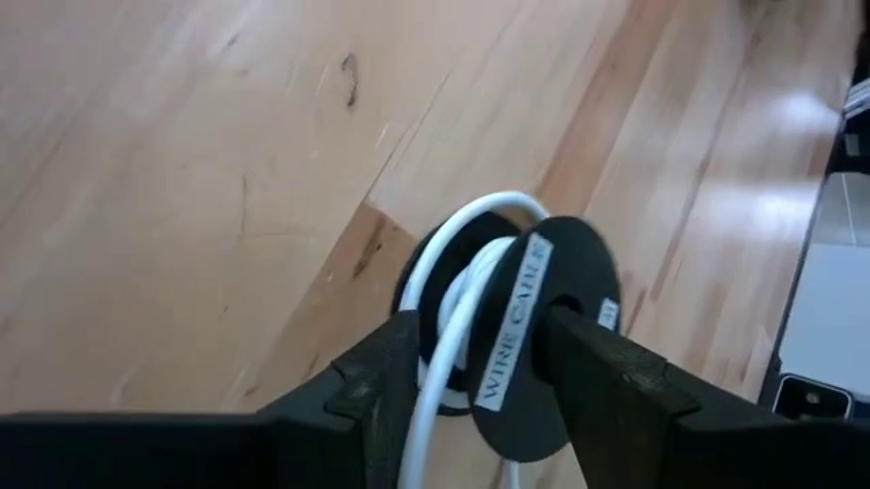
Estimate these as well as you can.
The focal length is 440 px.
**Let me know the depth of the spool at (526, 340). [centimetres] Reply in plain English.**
About 11.0 centimeters.

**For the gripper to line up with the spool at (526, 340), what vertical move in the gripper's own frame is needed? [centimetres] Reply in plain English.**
A correction of 0.4 centimeters down.

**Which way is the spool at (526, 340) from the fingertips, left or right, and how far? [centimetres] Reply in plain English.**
About 1.2 centimeters right.

